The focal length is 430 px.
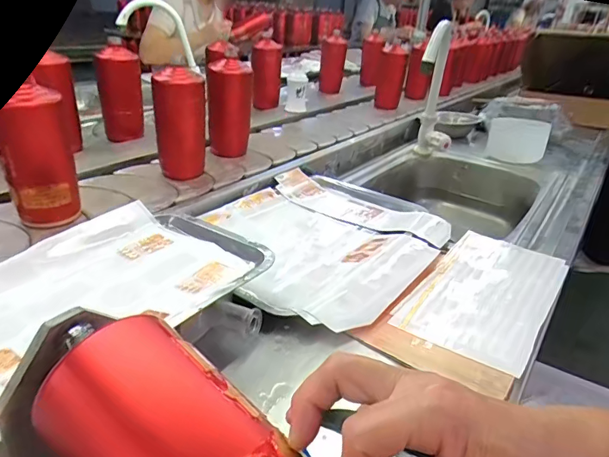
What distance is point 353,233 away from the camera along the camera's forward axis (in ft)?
2.109

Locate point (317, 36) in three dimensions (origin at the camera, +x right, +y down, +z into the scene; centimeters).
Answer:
(6.9, -98.7, 223.2)

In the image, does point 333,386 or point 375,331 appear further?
point 375,331

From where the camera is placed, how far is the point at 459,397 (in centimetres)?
19.3

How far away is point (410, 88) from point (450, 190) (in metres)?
0.590

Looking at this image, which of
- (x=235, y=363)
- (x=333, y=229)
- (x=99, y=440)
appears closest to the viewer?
(x=99, y=440)

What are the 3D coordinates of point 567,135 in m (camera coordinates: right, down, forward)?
(0.719, -0.253, 1.185)

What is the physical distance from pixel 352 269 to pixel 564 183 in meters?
0.615

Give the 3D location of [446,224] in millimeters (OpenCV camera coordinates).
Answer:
(214, -5, 655)

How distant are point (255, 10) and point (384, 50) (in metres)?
0.964

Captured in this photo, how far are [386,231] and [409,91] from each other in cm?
99.1

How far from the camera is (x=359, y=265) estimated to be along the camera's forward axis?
0.536 meters

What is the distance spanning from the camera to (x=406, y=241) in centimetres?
58.6

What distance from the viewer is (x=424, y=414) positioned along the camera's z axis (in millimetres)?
185

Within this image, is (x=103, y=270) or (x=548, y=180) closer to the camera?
(x=103, y=270)

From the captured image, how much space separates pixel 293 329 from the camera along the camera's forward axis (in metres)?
0.439

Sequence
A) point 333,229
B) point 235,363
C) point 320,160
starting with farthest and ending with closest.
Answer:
1. point 320,160
2. point 333,229
3. point 235,363

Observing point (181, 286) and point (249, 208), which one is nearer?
point (181, 286)

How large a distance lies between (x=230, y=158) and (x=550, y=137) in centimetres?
84.1

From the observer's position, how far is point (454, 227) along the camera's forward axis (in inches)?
39.31

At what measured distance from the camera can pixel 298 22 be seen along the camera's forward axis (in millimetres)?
2102

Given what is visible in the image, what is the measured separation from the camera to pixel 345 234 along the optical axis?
0.640 meters
